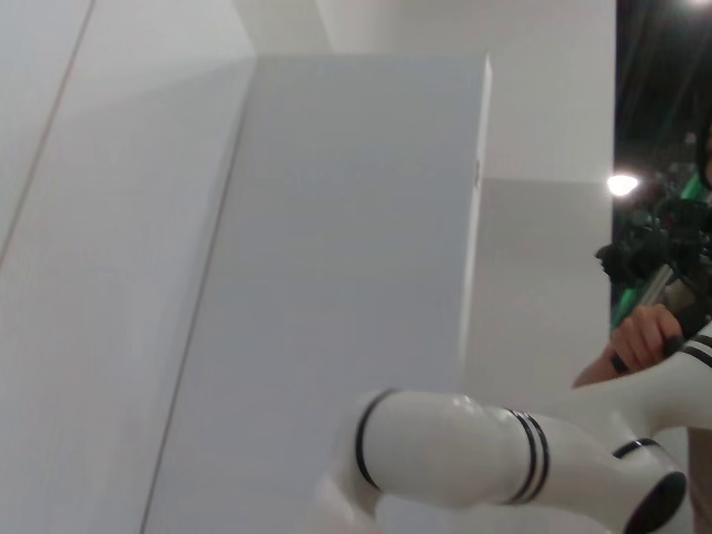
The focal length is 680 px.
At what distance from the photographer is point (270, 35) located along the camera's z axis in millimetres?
1300

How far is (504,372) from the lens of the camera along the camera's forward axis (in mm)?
1853

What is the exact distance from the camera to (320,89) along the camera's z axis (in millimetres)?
1121

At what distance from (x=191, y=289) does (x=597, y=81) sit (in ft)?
5.554

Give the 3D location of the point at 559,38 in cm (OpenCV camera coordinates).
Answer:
(69.7, -77.0, 226.8)

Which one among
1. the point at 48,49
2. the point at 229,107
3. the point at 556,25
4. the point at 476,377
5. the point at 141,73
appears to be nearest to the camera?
the point at 48,49

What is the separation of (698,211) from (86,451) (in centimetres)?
107.3

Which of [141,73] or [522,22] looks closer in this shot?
[141,73]

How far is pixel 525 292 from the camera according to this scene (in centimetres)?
193.4

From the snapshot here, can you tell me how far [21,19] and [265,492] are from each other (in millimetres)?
604

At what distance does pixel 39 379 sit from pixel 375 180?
0.550 metres

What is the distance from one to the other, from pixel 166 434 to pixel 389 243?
409 millimetres

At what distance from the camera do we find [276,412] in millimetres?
913

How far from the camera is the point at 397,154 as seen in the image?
104.1 cm

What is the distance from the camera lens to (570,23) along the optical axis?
2284 mm

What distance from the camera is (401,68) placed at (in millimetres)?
1108

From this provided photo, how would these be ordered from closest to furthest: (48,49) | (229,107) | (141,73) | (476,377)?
(48,49)
(141,73)
(229,107)
(476,377)

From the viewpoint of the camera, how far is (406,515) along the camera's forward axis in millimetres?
830

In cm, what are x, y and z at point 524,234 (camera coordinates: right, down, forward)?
(51.9, -10.6, 200.8)

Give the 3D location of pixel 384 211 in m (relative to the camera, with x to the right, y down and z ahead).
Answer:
(0.053, -0.087, 1.005)

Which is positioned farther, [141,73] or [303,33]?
[303,33]

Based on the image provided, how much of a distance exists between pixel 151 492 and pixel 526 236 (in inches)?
55.42

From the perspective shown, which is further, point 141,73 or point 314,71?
point 314,71
